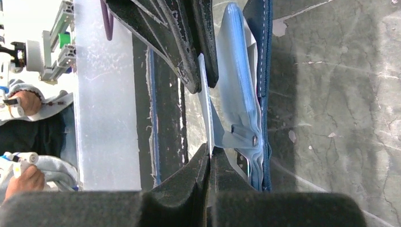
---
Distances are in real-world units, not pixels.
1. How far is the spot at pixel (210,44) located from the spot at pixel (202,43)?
0.4 cm
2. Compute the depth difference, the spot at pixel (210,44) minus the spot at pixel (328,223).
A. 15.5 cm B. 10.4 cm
B
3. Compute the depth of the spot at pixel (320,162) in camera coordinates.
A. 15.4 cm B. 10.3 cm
A
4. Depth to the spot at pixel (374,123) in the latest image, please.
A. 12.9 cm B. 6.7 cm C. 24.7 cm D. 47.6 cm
A
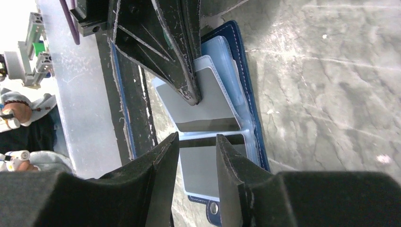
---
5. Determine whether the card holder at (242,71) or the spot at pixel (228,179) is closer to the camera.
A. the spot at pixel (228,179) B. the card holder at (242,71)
A
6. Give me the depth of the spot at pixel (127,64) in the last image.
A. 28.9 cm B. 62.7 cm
A
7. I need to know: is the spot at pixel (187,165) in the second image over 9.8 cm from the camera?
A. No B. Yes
B
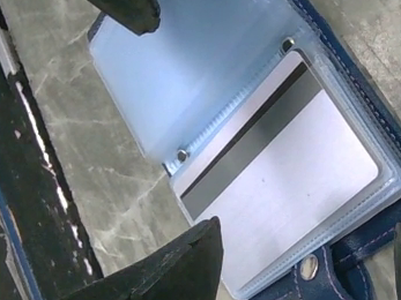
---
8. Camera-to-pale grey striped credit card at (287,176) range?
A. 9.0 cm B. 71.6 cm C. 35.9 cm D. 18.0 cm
D
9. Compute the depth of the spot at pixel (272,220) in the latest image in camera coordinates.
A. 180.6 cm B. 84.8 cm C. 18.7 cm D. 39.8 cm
C
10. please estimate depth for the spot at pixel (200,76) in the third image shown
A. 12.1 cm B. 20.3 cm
B
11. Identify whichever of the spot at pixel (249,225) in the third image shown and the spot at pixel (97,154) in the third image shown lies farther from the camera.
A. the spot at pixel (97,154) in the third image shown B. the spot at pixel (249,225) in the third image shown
A
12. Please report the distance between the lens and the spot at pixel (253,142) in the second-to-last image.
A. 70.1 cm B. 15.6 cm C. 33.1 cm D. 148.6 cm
B
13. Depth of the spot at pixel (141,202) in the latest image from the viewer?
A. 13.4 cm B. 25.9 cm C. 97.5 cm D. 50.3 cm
B
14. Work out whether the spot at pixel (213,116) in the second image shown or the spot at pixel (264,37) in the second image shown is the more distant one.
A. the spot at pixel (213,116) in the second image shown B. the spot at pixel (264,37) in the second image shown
A
